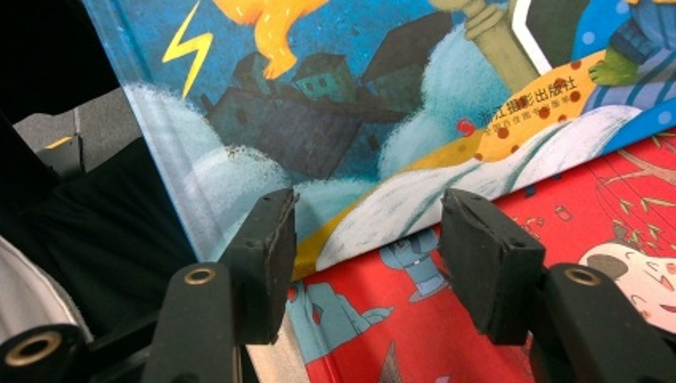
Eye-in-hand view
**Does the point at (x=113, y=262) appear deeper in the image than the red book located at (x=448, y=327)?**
yes

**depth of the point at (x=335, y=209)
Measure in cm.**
12.1 cm

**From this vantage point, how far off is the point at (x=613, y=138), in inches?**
5.3 in

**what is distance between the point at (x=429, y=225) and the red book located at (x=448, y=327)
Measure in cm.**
3.5 cm

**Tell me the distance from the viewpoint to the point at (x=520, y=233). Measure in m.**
0.074 m

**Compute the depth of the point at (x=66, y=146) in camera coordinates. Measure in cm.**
125.3 cm

